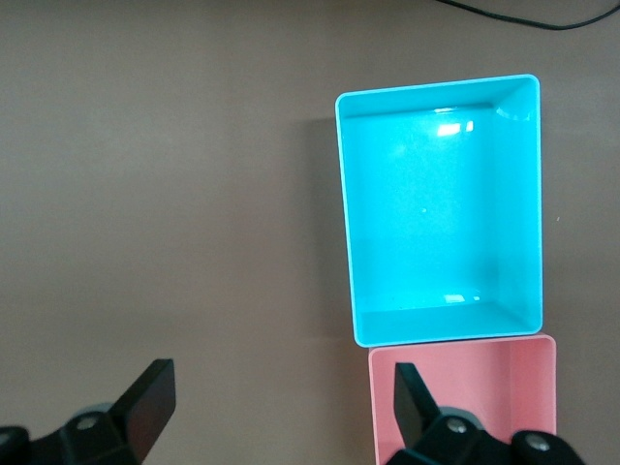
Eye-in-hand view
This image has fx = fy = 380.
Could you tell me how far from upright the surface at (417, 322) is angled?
About 2°.

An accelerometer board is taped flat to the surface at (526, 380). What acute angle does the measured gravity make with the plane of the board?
About 5°.

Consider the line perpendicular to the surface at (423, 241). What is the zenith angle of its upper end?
About 0°.

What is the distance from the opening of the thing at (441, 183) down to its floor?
About 9.9 centimetres.

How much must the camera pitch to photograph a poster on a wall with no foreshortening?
About 82°.

